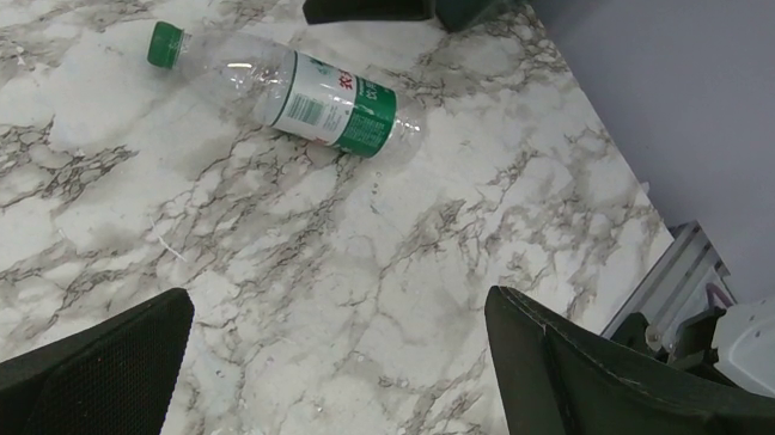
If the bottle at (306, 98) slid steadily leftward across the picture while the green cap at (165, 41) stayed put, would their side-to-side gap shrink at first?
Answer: Yes.
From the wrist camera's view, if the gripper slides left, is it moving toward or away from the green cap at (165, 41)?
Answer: Toward.
